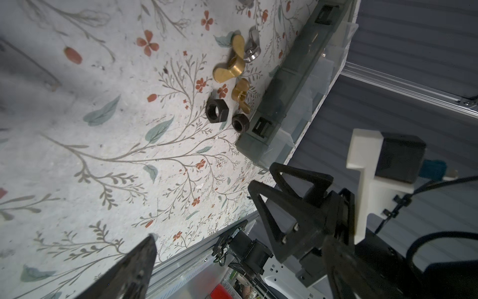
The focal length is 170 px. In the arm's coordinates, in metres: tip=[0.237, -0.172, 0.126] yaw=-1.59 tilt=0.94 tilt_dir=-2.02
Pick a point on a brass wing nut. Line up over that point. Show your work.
Brass wing nut: pixel (221, 74)
Spot straight below the gripper: (132, 148)
Offset right in the image ≈ 0.103 m
Offset up in the image ≈ 0.028 m
Image right, in the arm's axes = (cos(yaw), sin(yaw)) = (cos(-1.59), sin(-1.59)) = (-0.019, -1.000)
Image up, in the arm's axes = (-sin(yaw), cos(yaw)) = (1.000, -0.019)
Move = offset right · image right + offset up · image up = 0.103 · (-0.019, -1.000) + 0.028 · (1.000, -0.019) = (0.026, -0.104) m
Goal = tip + move = (0.237, -0.172) + (0.026, -0.104) = (0.263, -0.276) m
Distance to move = √(0.026² + (-0.104)²) = 0.107 m
Lined up before the move (within 0.02 m)? 0.107 ≥ 0.02, so no
